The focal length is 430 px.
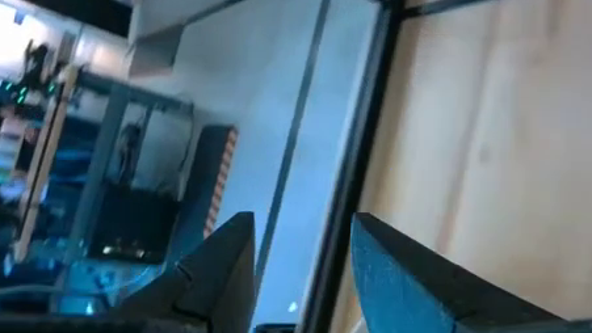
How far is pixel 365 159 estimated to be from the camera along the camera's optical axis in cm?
40.6

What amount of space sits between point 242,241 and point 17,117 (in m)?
3.02

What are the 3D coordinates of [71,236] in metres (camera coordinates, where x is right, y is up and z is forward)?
(-1.442, -0.451, 2.641)

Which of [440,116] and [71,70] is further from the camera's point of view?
[71,70]

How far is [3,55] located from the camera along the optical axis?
407.3 centimetres

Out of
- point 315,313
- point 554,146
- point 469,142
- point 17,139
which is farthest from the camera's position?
point 17,139

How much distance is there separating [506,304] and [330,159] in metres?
1.74

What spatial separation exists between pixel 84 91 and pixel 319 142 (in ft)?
5.99

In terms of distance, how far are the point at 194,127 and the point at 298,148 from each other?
1.26 metres

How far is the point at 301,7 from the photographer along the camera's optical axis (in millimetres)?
2248

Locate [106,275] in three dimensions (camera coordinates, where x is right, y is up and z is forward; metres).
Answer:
(-1.573, -0.912, 3.446)

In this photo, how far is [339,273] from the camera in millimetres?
399

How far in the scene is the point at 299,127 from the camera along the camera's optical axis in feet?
6.59

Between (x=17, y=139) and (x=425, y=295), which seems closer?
(x=425, y=295)

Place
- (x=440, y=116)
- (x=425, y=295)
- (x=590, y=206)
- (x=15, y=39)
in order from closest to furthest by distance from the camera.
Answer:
(x=425, y=295) → (x=590, y=206) → (x=440, y=116) → (x=15, y=39)

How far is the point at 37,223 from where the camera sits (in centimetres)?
262.9

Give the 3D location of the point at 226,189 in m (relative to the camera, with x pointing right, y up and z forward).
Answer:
(-0.401, -0.131, 2.423)

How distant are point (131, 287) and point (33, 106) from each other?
1.46m

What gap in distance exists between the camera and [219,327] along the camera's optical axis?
62 mm

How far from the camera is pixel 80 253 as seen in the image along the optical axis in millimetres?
2585

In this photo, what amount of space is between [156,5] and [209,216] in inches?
125.85

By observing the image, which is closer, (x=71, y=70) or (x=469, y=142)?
(x=469, y=142)

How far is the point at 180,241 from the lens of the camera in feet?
8.95
